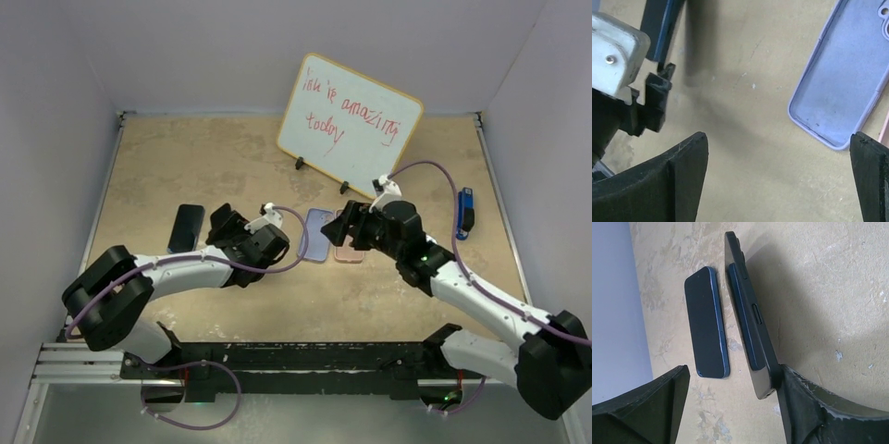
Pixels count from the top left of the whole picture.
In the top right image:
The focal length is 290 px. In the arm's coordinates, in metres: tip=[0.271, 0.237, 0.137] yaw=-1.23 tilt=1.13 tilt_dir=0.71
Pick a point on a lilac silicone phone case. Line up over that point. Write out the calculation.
Lilac silicone phone case: pixel (857, 58)
Going straight down, the gripper lands at: (867, 138)
Error right in the picture ≈ -0.006 m
Error up in the picture ≈ 0.072 m
Picture right, in the arm's axes = (cos(yaw), sin(yaw)) = (cos(-1.23), sin(-1.23)) = (0.334, -0.942)
Picture up, in the arm's axes = (-sin(yaw), cos(yaw)) = (0.942, 0.334)
Move = error right × picture right + error up × picture up = -0.006 × (0.334, -0.942) + 0.072 × (0.942, 0.334) = (0.066, 0.030) m
Goal = tip + move = (0.271, 0.237) + (0.066, 0.030) = (0.337, 0.267) m
Distance to move = √(0.066² + 0.030²) = 0.072 m
Lined up before the move (within 0.02 m)? 0.072 ≥ 0.02, so no
